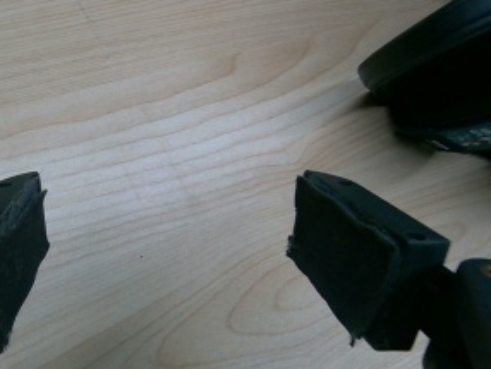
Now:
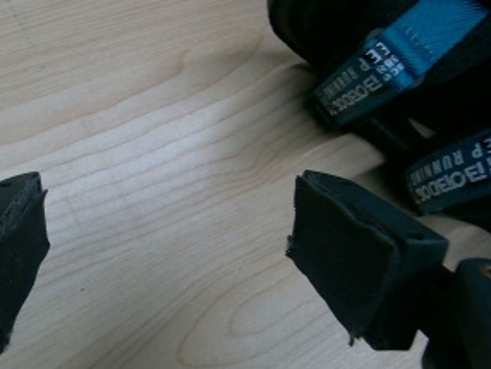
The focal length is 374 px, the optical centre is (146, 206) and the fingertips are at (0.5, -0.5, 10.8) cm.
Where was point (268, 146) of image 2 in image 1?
[314, 144]
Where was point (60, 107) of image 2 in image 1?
[123, 93]
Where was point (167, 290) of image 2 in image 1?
[218, 264]
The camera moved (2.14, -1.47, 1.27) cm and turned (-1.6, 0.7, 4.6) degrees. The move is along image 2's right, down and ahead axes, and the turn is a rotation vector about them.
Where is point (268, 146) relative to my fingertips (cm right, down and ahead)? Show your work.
Same point in image 1: (314, 144)
Lens distortion: small
Corrected for the turn = (314, 144) rotated by (1.6, -0.7, -4.6) degrees = (304, 120)
Shift in x = 304 - 268 = 36 px
Pixels from centre = 304 - 146 = 158 px
Depth = (focal length * move right - pixels from centre * move ahead) / shift = (374 * 2.14 - 158 * 1.27) / 36 = (800.36 - 200.66) / 36 = 599.7 / 36 = 16.7 cm
Right of the camera = (x - centre x) * depth / focal length = (268 - 146) * 16.7 / 374 = 5.4 cm
Down from the camera = (y - centre y) * depth / focal length = (146 - 206) * 16.7 / 374 = -2.7 cm
From the fingertips = (right, down, depth) - fingertips = (5.4, -2.7, 16.7) - (0.5, -0.5, 10.8) = (4.9, -2.2, 5.9) cm
Between the fingers? no
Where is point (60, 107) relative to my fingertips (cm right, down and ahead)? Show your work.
Same point in image 1: (123, 93)
Lens distortion: small
Corrected for the turn = (123, 93) rotated by (1.6, -0.7, -4.6) degrees = (109, 84)
Shift in x = 109 - 60 = 49 px
Pixels from centre = 109 - 146 = -37 px
Depth = (focal length * move right - pixels from centre * move ahead) / shift = (374 * 2.14 - (-37) * 1.27) / 49 = (800.36 - (-46.99)) / 49 = 847.35 / 49 = 17.3 cm
Right of the camera = (x - centre x) * depth / focal length = (60 - 146) * 17.3 / 374 = -4.0 cm
Down from the camera = (y - centre y) * depth / focal length = (107 - 206) * 17.3 / 374 = -4.6 cm
From the fingertips = (right, down, depth) - fingertips = (-4.0, -4.6, 17.3) - (0.5, -0.5, 10.8) = (-4.5, -4.1, 6.5) cm
Between the fingers? no
